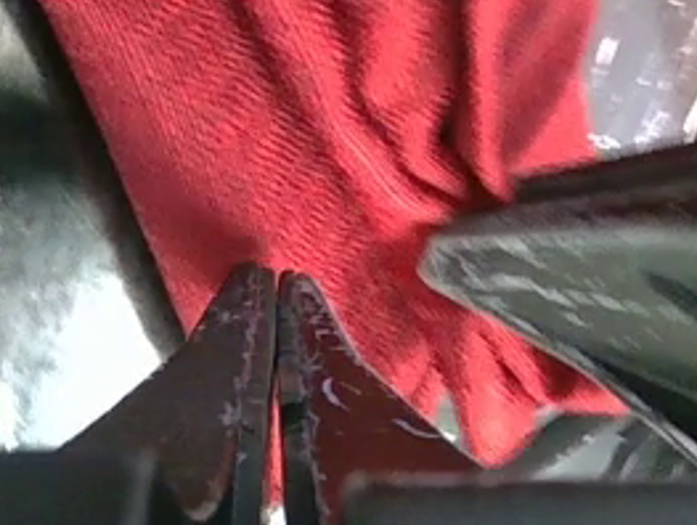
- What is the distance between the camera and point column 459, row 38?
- 14.6cm
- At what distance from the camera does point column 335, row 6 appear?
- 13.2cm
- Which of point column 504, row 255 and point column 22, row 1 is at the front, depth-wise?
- point column 22, row 1
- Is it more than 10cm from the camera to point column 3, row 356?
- yes
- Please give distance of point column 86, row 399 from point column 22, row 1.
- 7.0cm
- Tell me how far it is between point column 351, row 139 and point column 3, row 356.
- 5.7cm
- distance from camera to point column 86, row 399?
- 16.3cm
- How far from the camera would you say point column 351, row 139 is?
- 14.6cm
